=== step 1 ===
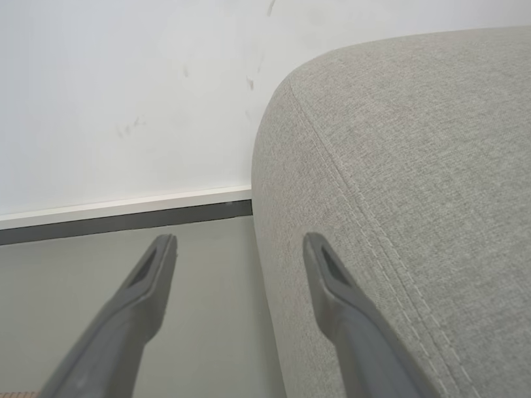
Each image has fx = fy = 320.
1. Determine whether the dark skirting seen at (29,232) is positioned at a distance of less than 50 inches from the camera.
Yes
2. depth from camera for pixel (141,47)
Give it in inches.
16.7
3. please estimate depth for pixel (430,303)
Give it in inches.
4.6
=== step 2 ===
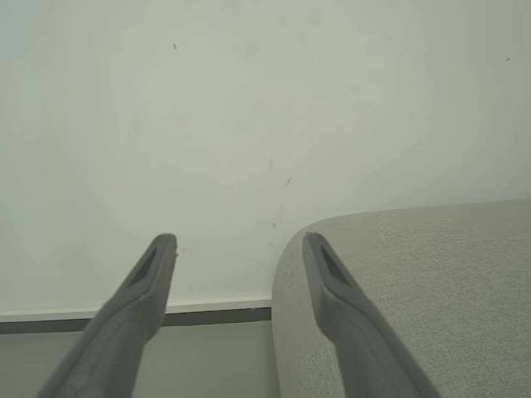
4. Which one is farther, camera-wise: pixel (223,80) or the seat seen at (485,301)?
pixel (223,80)
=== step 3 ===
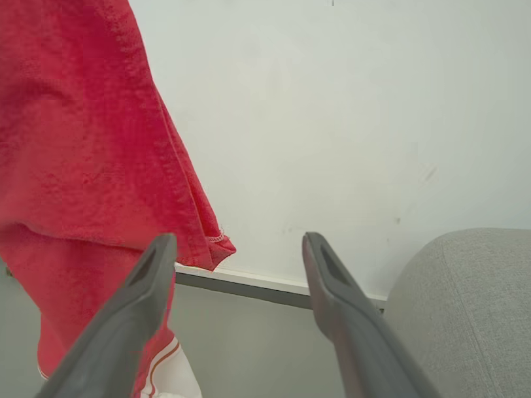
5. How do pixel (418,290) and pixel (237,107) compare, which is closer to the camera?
pixel (418,290)
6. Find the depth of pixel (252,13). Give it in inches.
20.2
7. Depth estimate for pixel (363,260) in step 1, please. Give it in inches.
5.8
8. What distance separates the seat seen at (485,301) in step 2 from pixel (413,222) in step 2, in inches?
6.5
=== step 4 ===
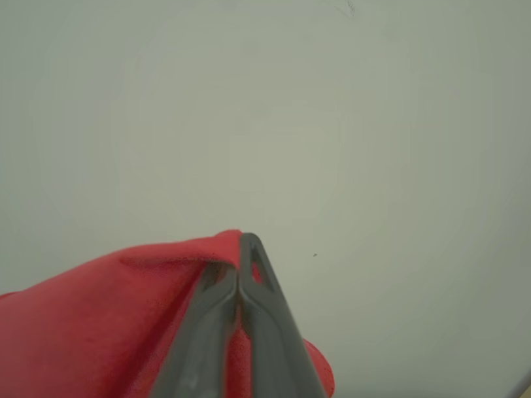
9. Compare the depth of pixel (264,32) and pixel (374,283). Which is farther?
pixel (374,283)
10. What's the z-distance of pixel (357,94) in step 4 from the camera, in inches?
15.1
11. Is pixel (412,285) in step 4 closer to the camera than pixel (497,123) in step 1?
No
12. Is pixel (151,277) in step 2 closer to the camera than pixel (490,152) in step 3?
Yes
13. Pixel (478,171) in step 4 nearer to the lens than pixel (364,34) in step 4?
No
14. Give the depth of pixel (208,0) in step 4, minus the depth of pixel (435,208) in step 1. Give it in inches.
7.6
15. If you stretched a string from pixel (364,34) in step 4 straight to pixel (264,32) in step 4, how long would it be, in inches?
4.3
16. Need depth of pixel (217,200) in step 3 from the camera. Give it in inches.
26.1
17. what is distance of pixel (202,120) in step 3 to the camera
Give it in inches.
23.7
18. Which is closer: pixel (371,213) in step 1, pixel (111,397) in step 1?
pixel (111,397) in step 1
